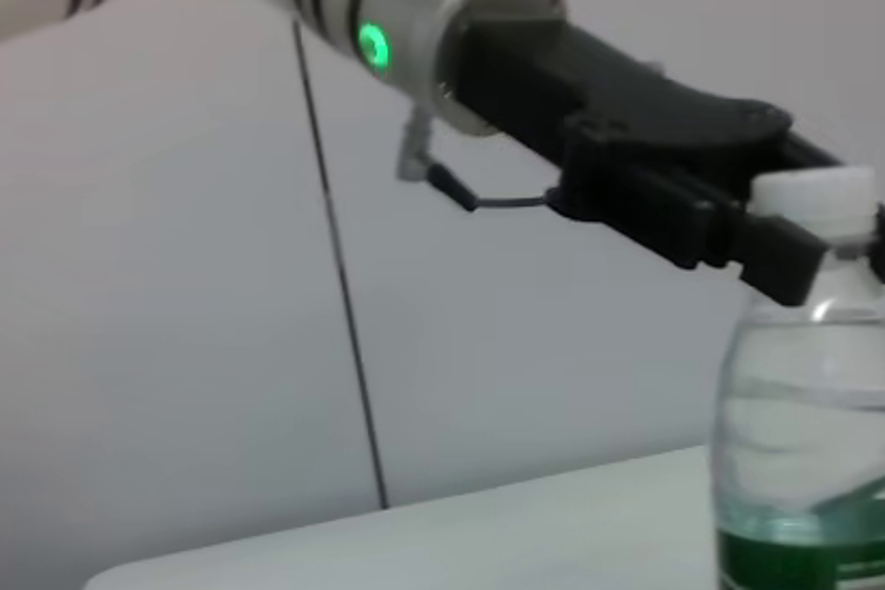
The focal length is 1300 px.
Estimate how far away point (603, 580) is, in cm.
71.0
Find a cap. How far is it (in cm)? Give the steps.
Location: (832, 201)
Endpoints: (813, 171), (813, 233)
Apparent size = 233 - 171 = 62 px
True size: about 1.8 cm
Distance = focal length * true size / apparent size = 1300 * 1.8 / 62 = 37.7 cm
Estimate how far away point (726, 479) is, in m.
0.401
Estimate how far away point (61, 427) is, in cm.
81.8
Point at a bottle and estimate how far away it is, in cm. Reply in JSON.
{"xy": [821, 427], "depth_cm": 38.0}
